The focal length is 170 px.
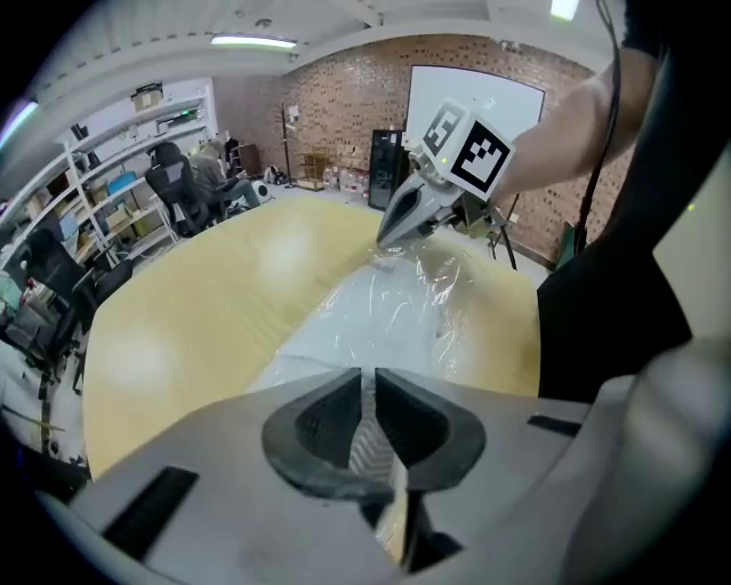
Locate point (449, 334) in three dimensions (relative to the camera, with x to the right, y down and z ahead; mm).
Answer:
(78, 45, 150)

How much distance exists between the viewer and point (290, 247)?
25.0cm

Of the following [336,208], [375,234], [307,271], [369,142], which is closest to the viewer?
[307,271]

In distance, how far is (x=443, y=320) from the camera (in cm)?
15.1

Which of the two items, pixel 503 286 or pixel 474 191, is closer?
pixel 474 191

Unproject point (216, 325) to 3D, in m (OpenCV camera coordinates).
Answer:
(-0.161, 0.041, 0.148)

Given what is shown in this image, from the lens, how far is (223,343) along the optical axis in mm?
136

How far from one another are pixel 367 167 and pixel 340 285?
2.473m

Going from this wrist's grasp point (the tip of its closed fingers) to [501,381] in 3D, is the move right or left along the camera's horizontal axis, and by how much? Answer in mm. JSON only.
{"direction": "right", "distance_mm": 114}

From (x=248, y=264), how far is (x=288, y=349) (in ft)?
0.506

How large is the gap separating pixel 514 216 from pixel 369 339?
99.95 inches

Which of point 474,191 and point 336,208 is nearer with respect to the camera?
point 474,191

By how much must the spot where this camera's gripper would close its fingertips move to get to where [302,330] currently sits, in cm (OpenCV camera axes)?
(-6.8, -1.2, 4.3)

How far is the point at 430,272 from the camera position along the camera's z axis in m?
0.195

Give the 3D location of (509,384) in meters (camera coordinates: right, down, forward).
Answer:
(0.130, 0.089, 0.118)

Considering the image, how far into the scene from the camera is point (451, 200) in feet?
0.510

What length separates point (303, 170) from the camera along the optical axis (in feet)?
9.960

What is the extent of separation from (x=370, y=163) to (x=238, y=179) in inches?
62.21

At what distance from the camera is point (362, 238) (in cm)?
27.6

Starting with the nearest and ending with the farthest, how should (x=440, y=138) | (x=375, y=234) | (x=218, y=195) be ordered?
(x=440, y=138) < (x=375, y=234) < (x=218, y=195)

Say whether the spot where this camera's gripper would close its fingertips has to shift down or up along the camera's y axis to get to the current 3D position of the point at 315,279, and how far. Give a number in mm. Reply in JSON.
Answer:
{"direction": "up", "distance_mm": 62}

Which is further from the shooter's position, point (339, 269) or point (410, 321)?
point (339, 269)

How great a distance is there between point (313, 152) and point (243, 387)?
3828 mm

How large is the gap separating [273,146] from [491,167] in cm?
490.7

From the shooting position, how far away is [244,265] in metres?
0.217

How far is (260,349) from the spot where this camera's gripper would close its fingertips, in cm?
10.7

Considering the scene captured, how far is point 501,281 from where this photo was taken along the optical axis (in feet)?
0.708
